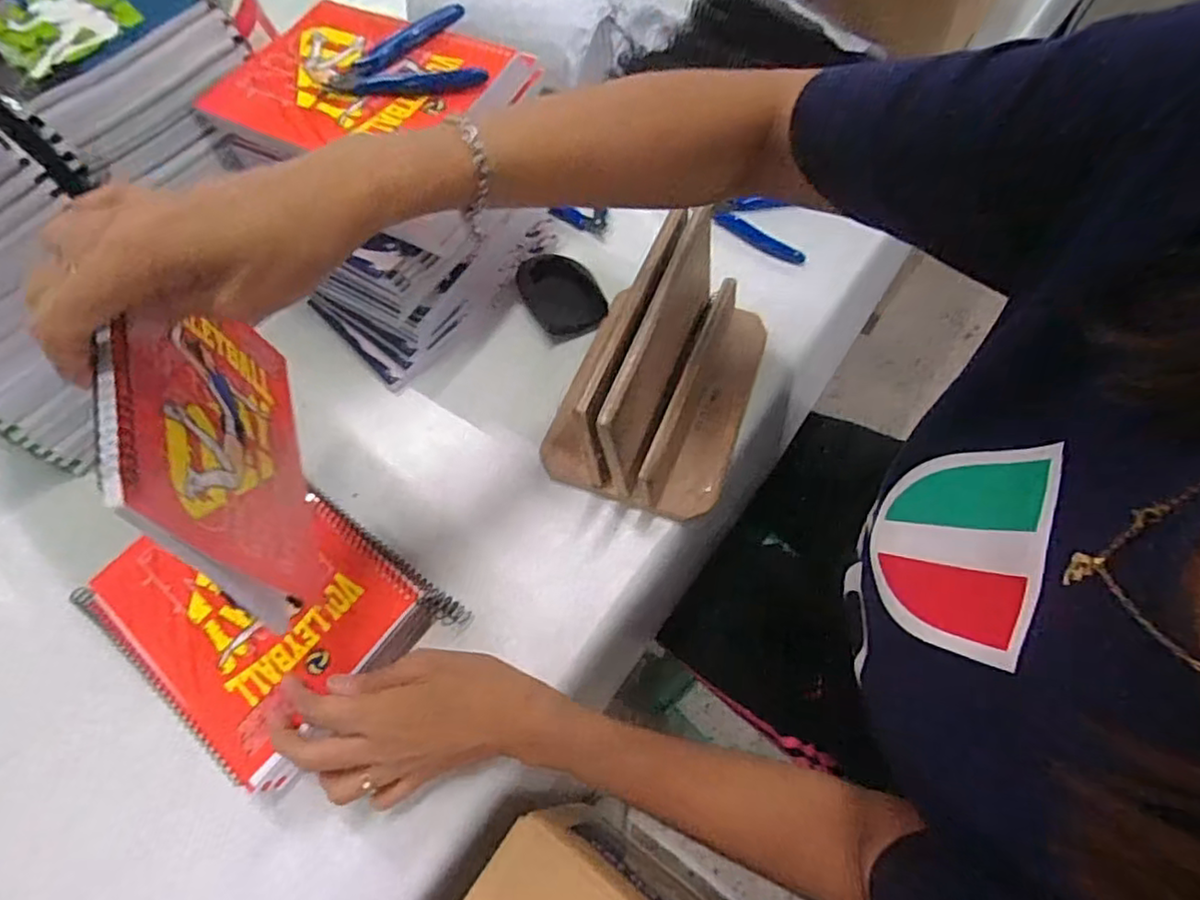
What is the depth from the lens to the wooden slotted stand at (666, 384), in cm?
47.1
